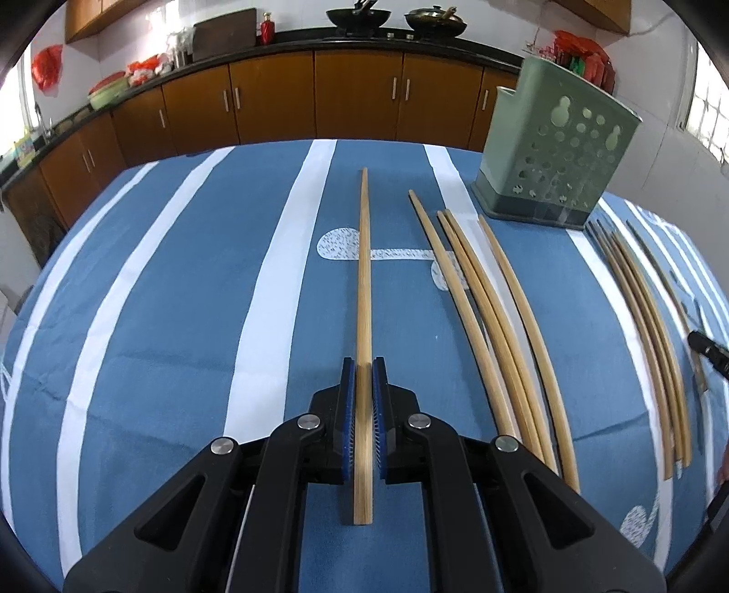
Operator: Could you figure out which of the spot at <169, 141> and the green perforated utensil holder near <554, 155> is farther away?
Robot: the spot at <169, 141>
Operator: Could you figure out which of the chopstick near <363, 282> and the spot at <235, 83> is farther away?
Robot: the spot at <235, 83>
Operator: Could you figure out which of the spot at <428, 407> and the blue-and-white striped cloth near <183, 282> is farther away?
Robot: the blue-and-white striped cloth near <183, 282>
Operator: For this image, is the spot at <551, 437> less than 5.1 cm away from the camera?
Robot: no
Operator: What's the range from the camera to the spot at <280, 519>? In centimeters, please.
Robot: about 4.0 cm
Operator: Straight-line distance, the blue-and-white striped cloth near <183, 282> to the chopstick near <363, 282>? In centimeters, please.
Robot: about 11.9 cm
